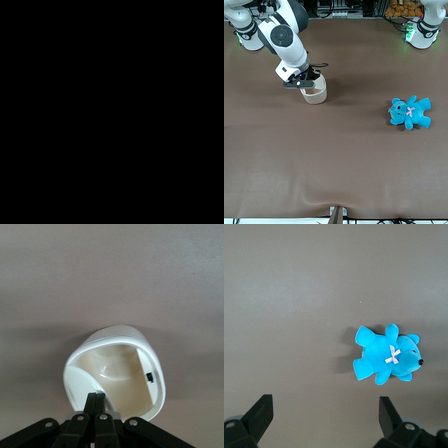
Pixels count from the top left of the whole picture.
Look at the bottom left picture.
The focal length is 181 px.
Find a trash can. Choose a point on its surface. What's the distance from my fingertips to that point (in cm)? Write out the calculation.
Where the fingertips would meet: at (98, 398), depth ≈ 15.5 cm
Trash can: at (122, 378), depth ≈ 34.8 cm
Forward = object depth - fingertip depth = 34.8 - 15.5 = 19.3 cm
Right of the fingertips ≈ 3.4 cm
Down from the fingertips ≈ 2.9 cm
Distance = sqrt(forward^2 + right^2 + down^2) = sqrt(19.3^2 + 3.4^2 + 2.9^2) = 19.8 cm
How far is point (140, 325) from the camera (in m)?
0.342
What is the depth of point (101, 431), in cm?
9.4
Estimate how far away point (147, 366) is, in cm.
22.0
